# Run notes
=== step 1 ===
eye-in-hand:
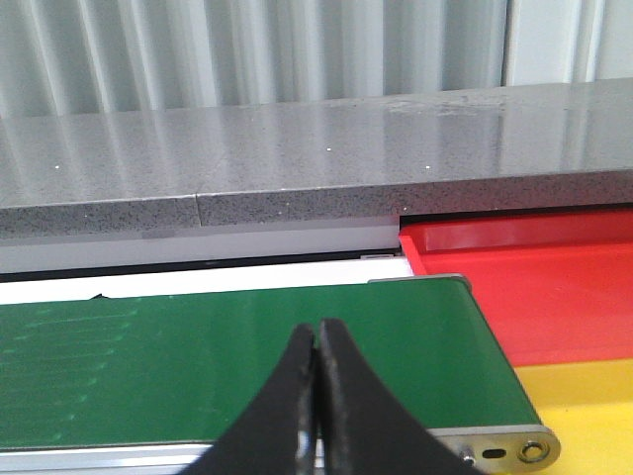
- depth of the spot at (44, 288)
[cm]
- 56.1 cm
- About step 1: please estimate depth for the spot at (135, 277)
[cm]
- 56.8 cm
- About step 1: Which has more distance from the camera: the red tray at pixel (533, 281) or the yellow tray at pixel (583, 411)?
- The red tray
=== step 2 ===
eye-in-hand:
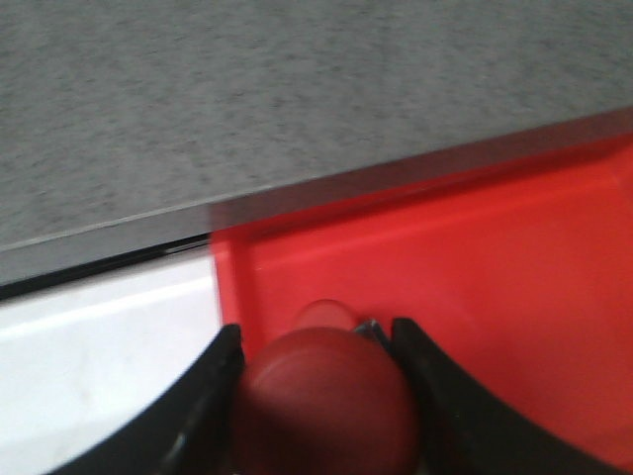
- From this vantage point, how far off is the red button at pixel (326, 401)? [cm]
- 8.8 cm
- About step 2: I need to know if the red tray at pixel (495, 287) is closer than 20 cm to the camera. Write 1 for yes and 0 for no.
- 0
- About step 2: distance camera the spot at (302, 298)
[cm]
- 36.0 cm
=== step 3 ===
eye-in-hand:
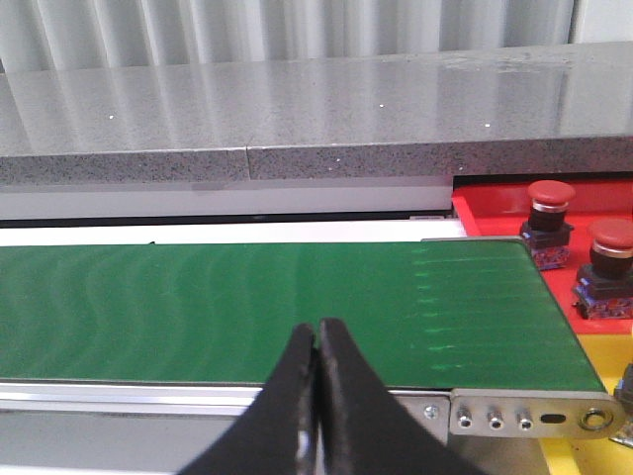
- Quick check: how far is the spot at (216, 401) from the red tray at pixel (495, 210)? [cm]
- 39.2 cm
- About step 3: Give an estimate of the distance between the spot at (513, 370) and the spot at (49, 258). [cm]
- 34.3 cm
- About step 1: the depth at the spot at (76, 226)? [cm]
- 54.0 cm
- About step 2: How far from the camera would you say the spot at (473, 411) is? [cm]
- 7.4 cm
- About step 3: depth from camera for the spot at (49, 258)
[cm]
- 38.8 cm
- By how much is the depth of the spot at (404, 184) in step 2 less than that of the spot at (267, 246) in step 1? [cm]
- 24.4 cm
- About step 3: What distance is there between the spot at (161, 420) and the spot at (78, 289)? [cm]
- 12.6 cm
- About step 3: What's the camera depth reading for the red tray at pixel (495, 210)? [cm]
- 53.9 cm
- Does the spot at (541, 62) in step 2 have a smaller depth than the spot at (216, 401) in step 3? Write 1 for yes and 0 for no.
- 0
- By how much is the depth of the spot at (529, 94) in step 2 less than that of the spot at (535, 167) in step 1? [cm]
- 23.8 cm
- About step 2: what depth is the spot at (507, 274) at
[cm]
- 35.6 cm
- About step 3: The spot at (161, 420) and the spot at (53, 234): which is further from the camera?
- The spot at (53, 234)
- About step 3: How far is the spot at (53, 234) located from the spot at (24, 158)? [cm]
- 9.3 cm
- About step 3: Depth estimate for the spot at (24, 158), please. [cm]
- 55.6 cm
